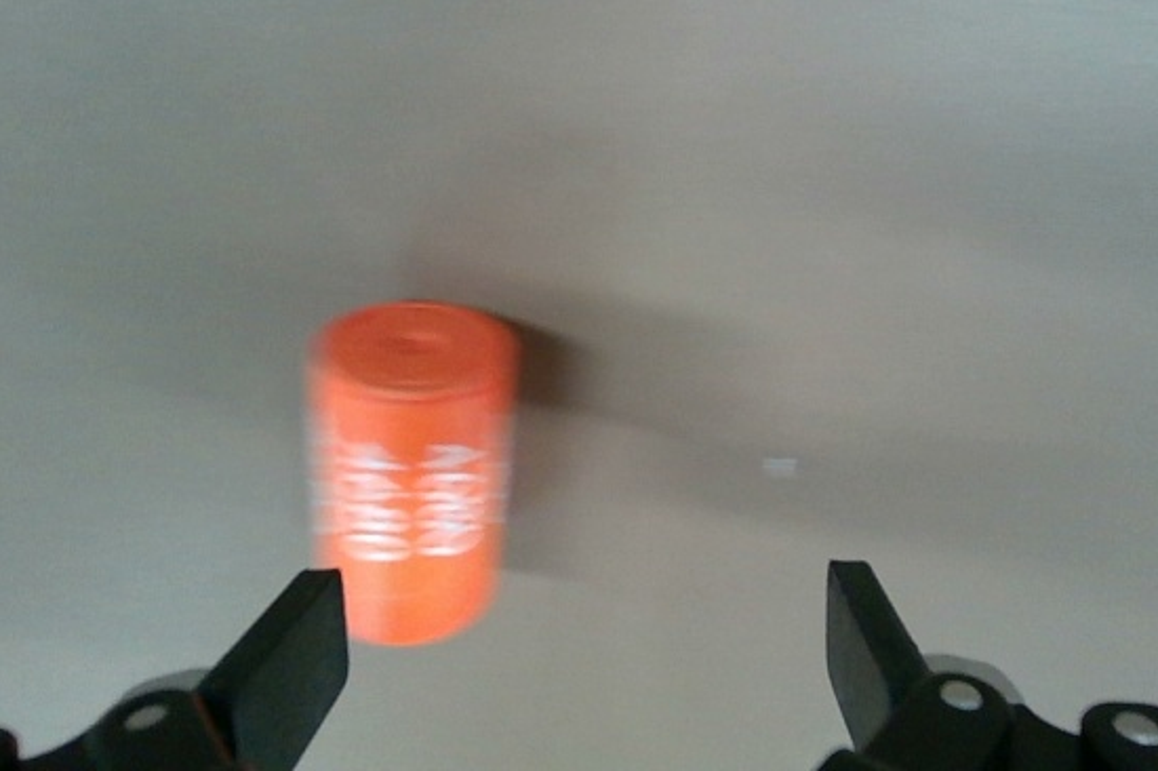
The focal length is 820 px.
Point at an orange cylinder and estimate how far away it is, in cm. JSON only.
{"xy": [409, 376], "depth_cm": 19.2}
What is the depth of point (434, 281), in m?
0.22
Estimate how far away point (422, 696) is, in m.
0.28
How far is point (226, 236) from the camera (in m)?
0.22
